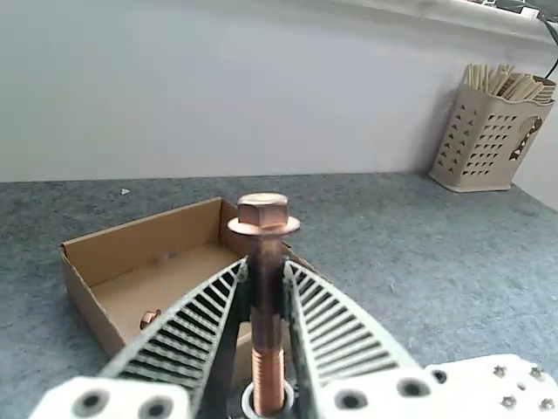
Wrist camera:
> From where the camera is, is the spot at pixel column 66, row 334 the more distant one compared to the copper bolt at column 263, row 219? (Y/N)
Y
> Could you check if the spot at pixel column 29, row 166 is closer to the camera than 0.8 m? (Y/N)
Y
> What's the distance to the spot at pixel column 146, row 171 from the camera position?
~49.8 cm
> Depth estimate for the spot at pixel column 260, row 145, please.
~53.7 cm
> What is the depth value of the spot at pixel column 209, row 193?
~49.9 cm
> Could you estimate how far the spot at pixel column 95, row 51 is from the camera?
~40.3 cm
